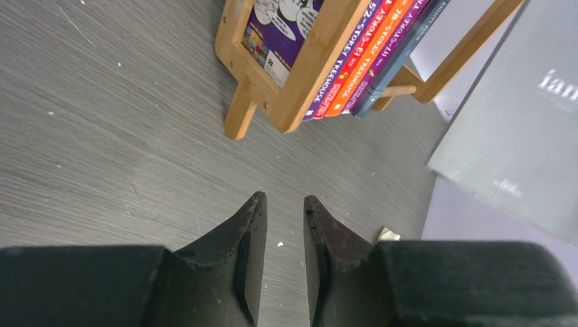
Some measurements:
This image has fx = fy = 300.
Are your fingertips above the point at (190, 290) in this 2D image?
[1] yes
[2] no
1
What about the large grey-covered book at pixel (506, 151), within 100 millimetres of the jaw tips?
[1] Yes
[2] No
2
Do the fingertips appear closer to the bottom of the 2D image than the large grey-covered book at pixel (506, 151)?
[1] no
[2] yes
2
